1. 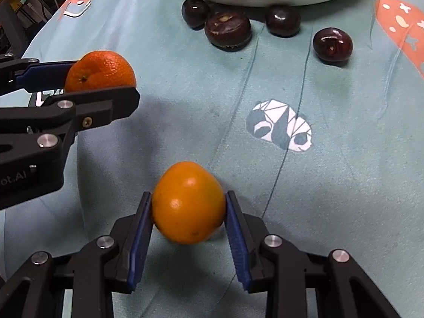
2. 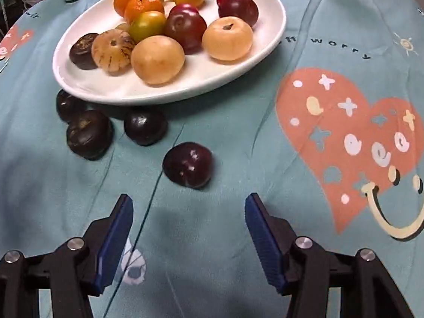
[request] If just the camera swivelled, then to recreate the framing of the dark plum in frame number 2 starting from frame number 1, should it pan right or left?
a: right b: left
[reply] a
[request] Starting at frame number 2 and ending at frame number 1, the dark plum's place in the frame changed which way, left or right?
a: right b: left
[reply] a
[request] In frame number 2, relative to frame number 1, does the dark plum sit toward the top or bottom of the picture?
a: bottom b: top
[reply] a
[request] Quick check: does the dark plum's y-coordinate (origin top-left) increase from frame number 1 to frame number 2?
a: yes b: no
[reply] a
